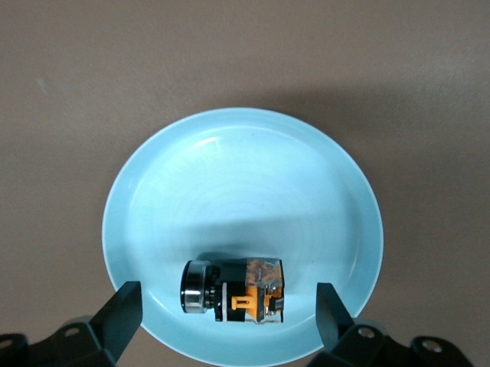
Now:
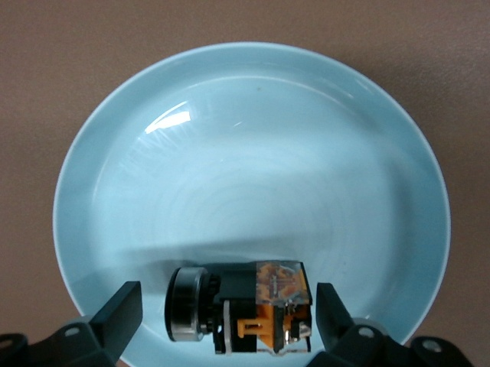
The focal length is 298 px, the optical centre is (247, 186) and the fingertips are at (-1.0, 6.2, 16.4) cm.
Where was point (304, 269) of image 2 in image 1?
[282, 264]
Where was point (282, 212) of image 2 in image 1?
[267, 221]
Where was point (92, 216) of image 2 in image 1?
[128, 221]
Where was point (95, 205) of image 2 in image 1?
[130, 213]
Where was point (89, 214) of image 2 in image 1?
[127, 219]
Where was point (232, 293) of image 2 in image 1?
[229, 278]
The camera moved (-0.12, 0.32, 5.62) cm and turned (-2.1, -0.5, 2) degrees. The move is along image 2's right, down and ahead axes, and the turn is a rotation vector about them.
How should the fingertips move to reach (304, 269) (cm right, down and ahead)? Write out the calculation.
Same point in image 1: (282, 264)
Lens distortion: small
With the camera's turn undone = (282, 264) rotated by (2.1, 0.5, -2) degrees = (287, 251)
Parallax in y = 251 - 269 = -18 px
Pixels from centre = 251 - 186 = 65 px
Depth = (focal length * move down - pixels from centre * move ahead) / parallax = (298 * 0.32 - 65 * 5.62) / (-18) = (95.36 - 365.3) / (-18) = -269.94 / (-18) = 15.0 cm
Right of the camera = (x - centre x) * depth / focal length = (304 - 247) * 15.0 / 298 = 2.9 cm
Down from the camera = (y - centre y) * depth / focal length = (269 - 186) * 15.0 / 298 = 4.2 cm
From the fingertips = (right, down, depth) - fingertips = (2.9, 4.2, 15.0) - (-1.0, 6.2, 16.4) = (3.9, -2.0, -1.4) cm
Between the fingers? no
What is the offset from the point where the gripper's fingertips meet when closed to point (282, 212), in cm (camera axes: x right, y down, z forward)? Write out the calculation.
Same point in image 1: (267, 221)
Lens distortion: small
With the camera's turn undone = (267, 221) rotated by (2.1, 0.5, -2) degrees = (271, 209)
Parallax in x = 271 - 282 = -11 px
Pixels from centre = 271 - 247 = 24 px
Depth = (focal length * move right - pixels from centre * move ahead) / parallax = (298 * (-0.12) - 24 * 5.62) / (-11) = (-35.76 - 134.88) / (-11) = -170.64 / (-11) = 15.5 cm
Right of the camera = (x - centre x) * depth / focal length = (282 - 247) * 15.5 / 298 = 1.8 cm
Down from the camera = (y - centre y) * depth / focal length = (212 - 186) * 15.5 / 298 = 1.4 cm
From the fingertips = (right, down, depth) - fingertips = (1.8, 1.4, 15.5) - (-1.0, 6.2, 16.4) = (2.8, -4.8, -0.9) cm
Between the fingers? no
